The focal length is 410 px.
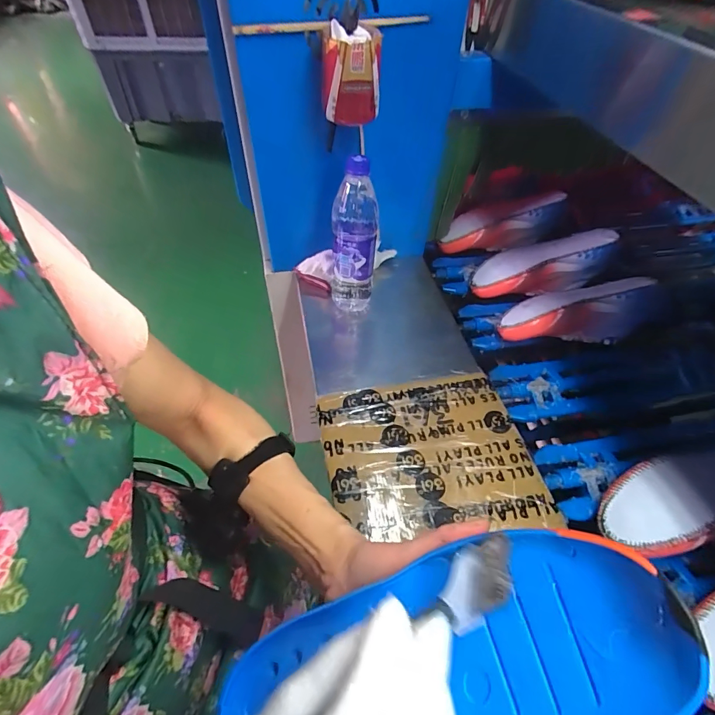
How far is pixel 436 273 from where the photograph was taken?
77.6cm

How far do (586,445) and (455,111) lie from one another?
0.504 m

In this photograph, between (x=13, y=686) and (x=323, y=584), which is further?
(x=323, y=584)

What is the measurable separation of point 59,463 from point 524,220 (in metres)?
0.799

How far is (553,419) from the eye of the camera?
58.2cm

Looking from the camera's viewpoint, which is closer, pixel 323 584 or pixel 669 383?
pixel 323 584

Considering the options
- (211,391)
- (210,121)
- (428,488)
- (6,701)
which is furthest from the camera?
(210,121)

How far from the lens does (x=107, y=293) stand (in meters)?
0.246

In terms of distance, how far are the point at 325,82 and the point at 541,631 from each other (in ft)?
1.834

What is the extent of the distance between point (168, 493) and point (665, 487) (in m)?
0.551

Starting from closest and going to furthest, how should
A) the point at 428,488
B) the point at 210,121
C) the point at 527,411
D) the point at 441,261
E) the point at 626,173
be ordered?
the point at 428,488 < the point at 527,411 < the point at 441,261 < the point at 626,173 < the point at 210,121

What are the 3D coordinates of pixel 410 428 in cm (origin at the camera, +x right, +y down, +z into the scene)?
(6.7, 9.0, 51.4)

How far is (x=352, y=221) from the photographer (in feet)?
1.889

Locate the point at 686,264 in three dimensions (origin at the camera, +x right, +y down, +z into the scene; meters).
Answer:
(0.682, -0.192, 0.842)

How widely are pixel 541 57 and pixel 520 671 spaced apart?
61.7 cm

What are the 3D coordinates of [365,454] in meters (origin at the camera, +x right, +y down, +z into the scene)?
(0.009, 0.117, 0.489)

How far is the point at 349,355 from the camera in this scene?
73.4 centimetres

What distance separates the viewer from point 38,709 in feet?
0.633

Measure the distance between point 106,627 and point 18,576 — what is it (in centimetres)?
7.4

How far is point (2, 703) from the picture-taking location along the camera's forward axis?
0.589 feet

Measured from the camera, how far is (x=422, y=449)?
495 millimetres

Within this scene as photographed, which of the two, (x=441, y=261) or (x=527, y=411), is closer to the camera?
(x=527, y=411)

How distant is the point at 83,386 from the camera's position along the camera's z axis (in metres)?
0.222
